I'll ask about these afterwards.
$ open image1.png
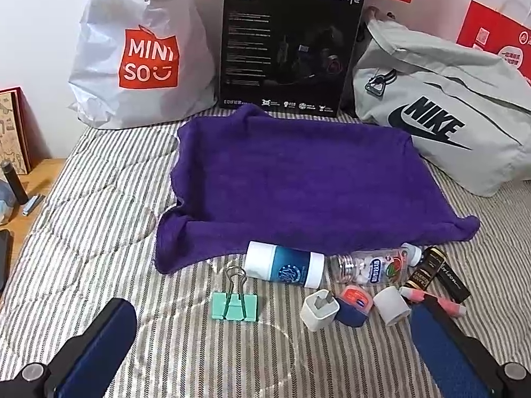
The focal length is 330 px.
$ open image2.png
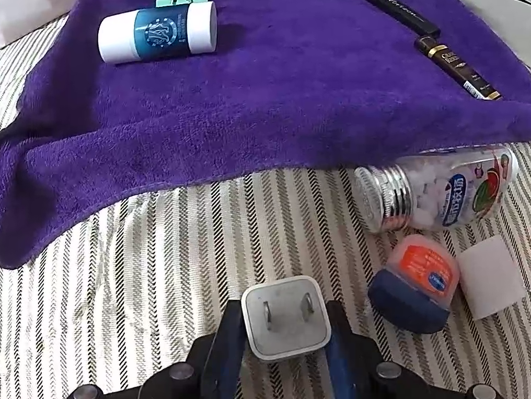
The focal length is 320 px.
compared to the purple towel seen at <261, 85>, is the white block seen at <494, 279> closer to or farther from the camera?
Closer.
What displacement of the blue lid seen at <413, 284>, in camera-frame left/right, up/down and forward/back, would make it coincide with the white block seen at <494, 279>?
Right by 3.9cm, up by 0.0cm, back by 0.2cm.
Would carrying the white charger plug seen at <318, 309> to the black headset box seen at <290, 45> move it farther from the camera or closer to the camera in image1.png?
Farther.
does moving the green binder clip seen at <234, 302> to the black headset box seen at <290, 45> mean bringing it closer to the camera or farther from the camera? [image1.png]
Farther.
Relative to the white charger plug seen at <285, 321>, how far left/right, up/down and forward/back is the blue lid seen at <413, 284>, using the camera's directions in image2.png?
Right by 5.0cm, up by 0.8cm, forward by 1.6cm.
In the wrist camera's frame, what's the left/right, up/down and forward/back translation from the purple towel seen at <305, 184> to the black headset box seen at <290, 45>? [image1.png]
Left by 1.6cm, up by 22.2cm, forward by 3.8cm.
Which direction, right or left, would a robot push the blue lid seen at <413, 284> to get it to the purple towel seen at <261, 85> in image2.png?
Left.
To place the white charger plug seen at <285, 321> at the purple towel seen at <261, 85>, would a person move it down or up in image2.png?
Up.
